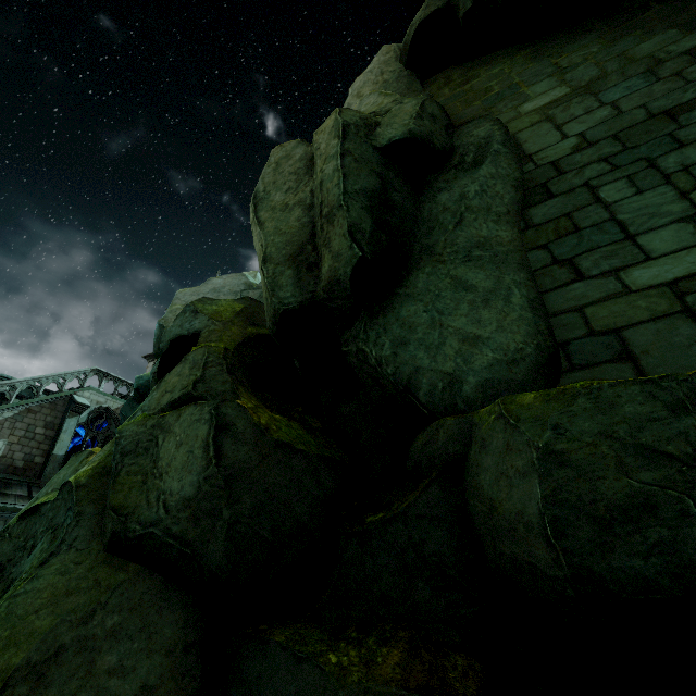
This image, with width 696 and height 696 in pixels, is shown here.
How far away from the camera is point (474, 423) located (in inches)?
152

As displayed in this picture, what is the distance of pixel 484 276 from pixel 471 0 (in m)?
7.50

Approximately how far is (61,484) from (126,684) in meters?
3.68

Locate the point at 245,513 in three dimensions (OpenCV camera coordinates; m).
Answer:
(-1.32, 2.13, 4.48)

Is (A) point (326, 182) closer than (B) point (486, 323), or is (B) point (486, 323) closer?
(B) point (486, 323)

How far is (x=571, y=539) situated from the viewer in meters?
2.23

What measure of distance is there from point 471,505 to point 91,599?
459cm

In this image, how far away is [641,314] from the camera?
4.41m

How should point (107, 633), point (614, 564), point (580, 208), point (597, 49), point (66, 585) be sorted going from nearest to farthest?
point (614, 564) < point (107, 633) < point (66, 585) < point (580, 208) < point (597, 49)

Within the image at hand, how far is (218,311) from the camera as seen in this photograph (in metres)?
8.58

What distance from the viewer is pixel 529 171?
20.9 feet

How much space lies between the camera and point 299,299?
20.1ft

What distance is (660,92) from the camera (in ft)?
19.4

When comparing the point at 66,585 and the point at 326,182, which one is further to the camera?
the point at 326,182

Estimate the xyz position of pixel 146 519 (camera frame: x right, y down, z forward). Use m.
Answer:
(-2.63, 2.23, 4.53)

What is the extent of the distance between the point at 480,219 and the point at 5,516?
67.4ft

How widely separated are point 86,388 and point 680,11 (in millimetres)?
26143

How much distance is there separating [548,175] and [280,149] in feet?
20.2

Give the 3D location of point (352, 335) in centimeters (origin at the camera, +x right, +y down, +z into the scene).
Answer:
(8, -21, 571)

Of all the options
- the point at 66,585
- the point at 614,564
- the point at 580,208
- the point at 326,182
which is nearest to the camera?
the point at 614,564

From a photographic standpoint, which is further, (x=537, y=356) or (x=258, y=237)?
(x=258, y=237)

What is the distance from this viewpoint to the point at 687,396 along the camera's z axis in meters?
2.54

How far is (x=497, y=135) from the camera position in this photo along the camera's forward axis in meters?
7.03
